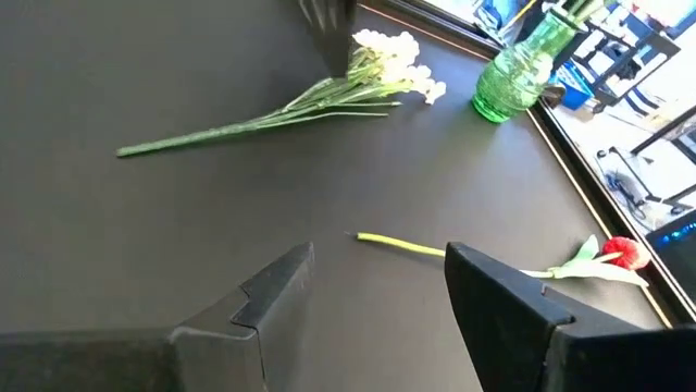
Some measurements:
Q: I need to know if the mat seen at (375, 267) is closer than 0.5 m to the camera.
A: yes
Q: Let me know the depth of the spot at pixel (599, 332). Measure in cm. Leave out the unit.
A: 5.7
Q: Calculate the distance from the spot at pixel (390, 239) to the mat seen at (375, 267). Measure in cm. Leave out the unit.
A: 2.6
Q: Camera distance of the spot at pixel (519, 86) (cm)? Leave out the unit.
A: 40.9
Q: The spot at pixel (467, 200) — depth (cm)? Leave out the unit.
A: 32.2
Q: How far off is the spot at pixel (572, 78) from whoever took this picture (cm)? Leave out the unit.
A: 333.7
